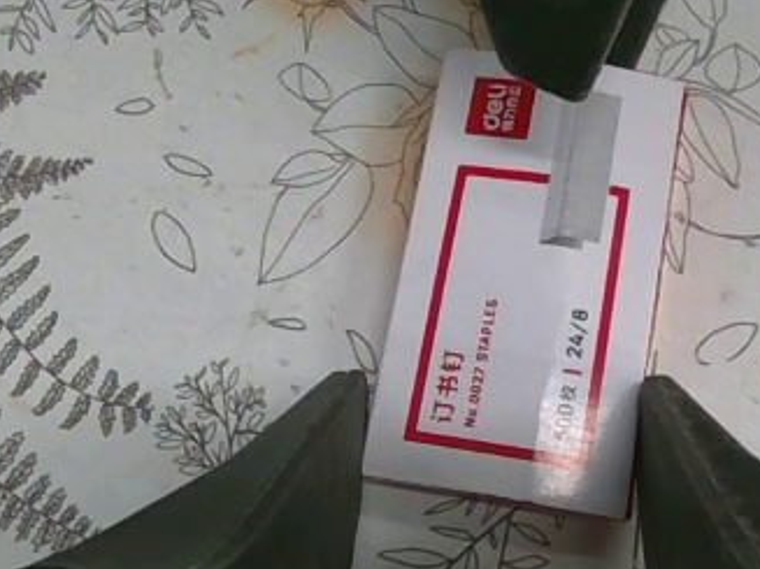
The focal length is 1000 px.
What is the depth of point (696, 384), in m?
0.154
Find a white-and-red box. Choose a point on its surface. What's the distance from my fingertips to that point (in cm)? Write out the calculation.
Where the fingertips would meet: at (504, 392), depth ~ 14.9 cm
White-and-red box: at (517, 347), depth ~ 14.6 cm
Ahead = object depth - fingertip depth = 14.6 - 14.9 = -0.3 cm
Right of the fingertips ~ 0.2 cm
Down from the fingertips ~ -0.7 cm
Straight-line distance = sqrt(ahead**2 + right**2 + down**2) = sqrt((-0.3)**2 + 0.2**2 + (-0.7)**2) = 0.8 cm
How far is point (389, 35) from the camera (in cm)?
17.4
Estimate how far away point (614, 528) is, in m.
0.148
